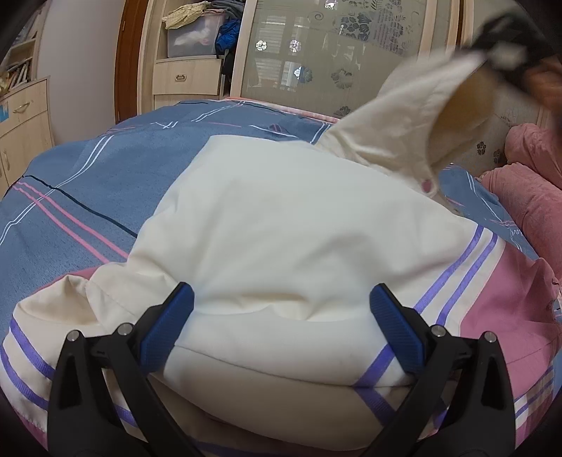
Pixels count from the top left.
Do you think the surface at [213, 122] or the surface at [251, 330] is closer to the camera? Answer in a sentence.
The surface at [251, 330] is nearer the lens.
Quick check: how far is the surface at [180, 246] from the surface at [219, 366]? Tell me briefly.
About 6.7 centimeters, straight-line.
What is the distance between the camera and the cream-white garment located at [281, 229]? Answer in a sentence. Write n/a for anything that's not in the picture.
It's roughly 11.5 centimeters from the lens.
